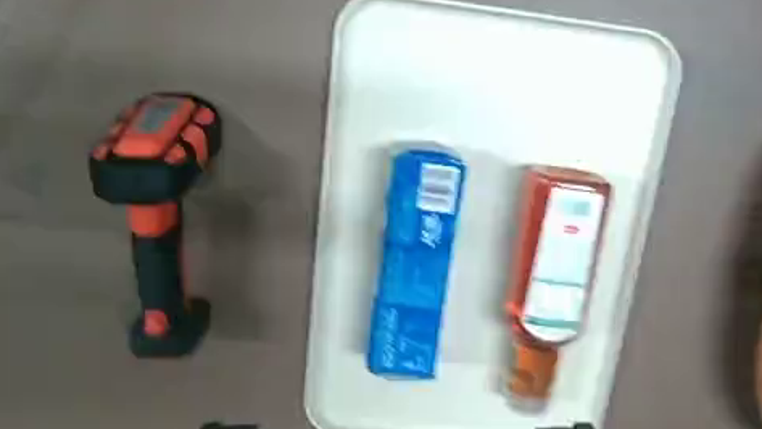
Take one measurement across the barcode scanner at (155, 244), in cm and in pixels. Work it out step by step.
Real span ≈ 19.5 cm
Edge pixels: (155, 94), (155, 355)
Span in pixels = 355 − 94 = 261 px
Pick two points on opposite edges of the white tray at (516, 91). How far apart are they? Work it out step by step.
Real span ≈ 27.0 cm
Edge pixels: (320, 209), (640, 255)
Span in pixels = √((640 − 320)² + (255 − 209)²) = 323 px
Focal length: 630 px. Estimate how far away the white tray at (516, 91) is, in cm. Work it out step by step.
Distance from the camera = focal length × real span / span in pixels = 630 × 27.0 / 323 = 52.7 cm
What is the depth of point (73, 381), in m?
0.55
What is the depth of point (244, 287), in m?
0.53
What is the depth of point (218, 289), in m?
0.53
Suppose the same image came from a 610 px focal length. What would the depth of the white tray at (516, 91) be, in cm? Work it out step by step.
Distance from the camera = focal length × real span / span in pixels = 610 × 27.0 / 323 = 51.0 cm
